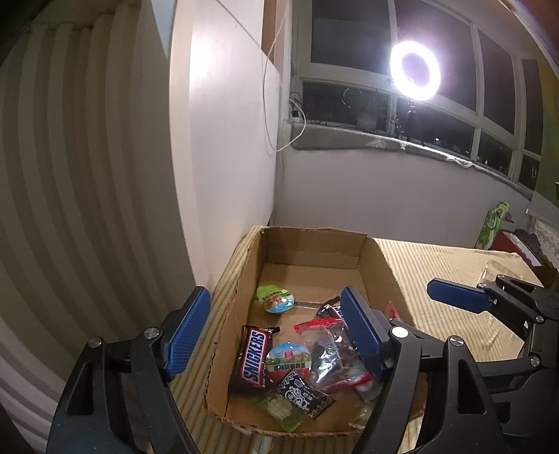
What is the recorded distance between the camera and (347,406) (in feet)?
0.45

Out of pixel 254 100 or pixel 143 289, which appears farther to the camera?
pixel 254 100

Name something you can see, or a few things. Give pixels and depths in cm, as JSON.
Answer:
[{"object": "cardboard box", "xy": [311, 244], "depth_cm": 30.9}, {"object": "small black packet", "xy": [304, 393], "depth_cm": 13.9}, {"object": "round jelly cup", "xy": [288, 361], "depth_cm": 16.5}]

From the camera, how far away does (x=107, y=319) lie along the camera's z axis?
0.673 ft

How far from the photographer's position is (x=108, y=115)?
0.13m

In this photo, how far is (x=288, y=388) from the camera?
0.14 meters

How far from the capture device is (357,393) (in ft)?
0.48

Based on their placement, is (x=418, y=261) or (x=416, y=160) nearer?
(x=418, y=261)

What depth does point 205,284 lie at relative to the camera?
0.24 m

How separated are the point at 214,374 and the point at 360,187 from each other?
774mm

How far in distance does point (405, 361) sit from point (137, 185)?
21.8cm

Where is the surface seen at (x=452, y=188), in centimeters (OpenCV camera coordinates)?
(75.2, -18.6, 66.9)

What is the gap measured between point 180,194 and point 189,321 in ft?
0.38

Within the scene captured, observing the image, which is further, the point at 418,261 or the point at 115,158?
the point at 418,261

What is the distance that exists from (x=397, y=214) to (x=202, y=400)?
0.88m

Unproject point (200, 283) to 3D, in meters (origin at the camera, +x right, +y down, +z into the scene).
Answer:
(-0.083, 0.056, 0.222)

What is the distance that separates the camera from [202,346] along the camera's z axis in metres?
0.19

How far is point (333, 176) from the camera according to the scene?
2.467 feet
